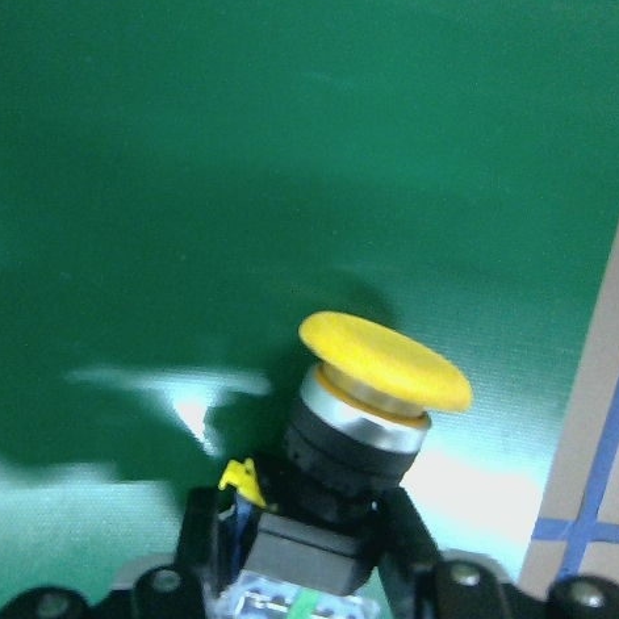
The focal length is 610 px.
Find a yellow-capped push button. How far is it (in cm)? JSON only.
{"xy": [375, 363], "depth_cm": 12.8}
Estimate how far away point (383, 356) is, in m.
0.129
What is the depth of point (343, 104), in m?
0.140
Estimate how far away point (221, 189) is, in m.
0.140
